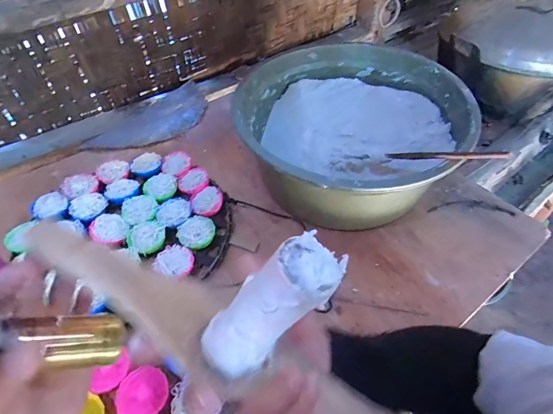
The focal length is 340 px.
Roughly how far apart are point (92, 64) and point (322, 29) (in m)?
0.713

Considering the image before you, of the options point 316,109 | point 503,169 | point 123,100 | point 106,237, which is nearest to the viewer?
point 106,237

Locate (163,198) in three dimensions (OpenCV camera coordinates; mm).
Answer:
(-209, -16, 631)

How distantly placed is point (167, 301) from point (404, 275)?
436mm

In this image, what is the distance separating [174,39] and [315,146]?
0.499 m

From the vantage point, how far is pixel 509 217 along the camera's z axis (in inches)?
24.55

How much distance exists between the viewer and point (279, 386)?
217mm

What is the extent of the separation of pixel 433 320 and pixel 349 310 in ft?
0.397

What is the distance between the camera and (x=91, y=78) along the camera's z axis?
2.701 feet

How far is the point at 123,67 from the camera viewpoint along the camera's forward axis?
2.765ft

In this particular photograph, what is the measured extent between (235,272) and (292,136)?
287 millimetres

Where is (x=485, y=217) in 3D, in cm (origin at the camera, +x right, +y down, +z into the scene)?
(38.5, 2.0, 63.2)

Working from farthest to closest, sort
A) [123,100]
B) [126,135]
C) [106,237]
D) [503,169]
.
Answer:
[503,169]
[123,100]
[126,135]
[106,237]

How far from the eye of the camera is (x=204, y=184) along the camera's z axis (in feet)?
2.084

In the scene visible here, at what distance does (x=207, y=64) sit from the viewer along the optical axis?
958mm

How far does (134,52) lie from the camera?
83.3 centimetres

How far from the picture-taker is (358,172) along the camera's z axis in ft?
2.042

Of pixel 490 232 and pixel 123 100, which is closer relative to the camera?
pixel 490 232

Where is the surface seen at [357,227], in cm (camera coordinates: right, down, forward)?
(14.4, 3.7, 61.3)

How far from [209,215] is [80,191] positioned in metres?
0.245

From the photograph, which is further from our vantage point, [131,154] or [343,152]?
[131,154]

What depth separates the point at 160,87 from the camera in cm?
92.3

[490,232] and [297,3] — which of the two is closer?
[490,232]
